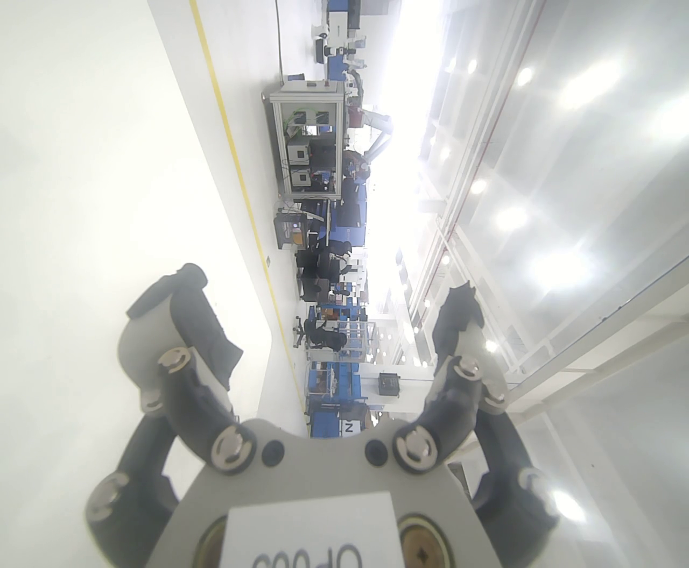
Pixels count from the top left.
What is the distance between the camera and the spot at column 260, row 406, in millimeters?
Approximately 2841 millimeters.

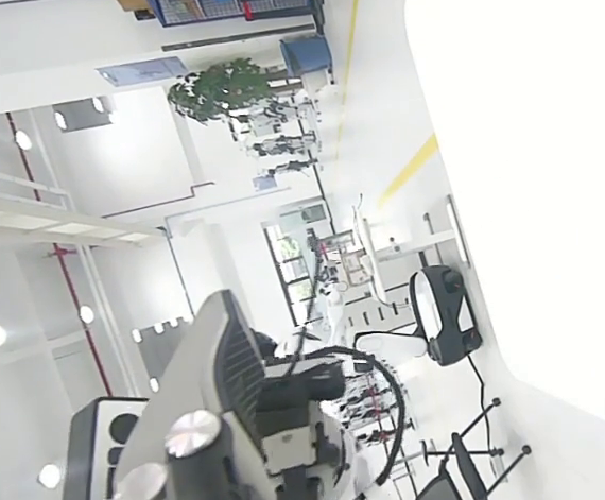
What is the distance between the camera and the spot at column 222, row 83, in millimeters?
Approximately 5706 millimeters.

